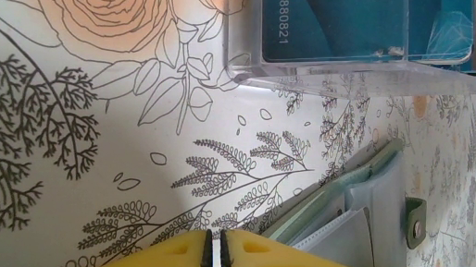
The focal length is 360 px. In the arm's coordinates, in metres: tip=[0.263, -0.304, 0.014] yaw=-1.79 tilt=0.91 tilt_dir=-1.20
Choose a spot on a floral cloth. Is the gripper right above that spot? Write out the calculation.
Floral cloth: pixel (83, 130)
Where the gripper would land: (192, 237)
Gap right in the image: about -0.031 m
Gap up in the image: about 0.031 m
Image right, in the arm's axes = (cos(yaw), sin(yaw)) = (cos(-1.79), sin(-1.79)) = (-0.217, -0.976)
Image up, in the arm's axes = (-sin(yaw), cos(yaw)) = (0.976, -0.217)
Move = gap right * image right + gap up * image up = -0.031 * (-0.217, -0.976) + 0.031 * (0.976, -0.217) = (0.037, 0.024) m
Target = tip + move = (0.263, -0.304) + (0.037, 0.024) = (0.300, -0.280) m
Distance to move = sqrt(0.037^2 + 0.024^2) = 0.044 m
Lined up (within 0.02 m)? 0.044 >= 0.02, so no
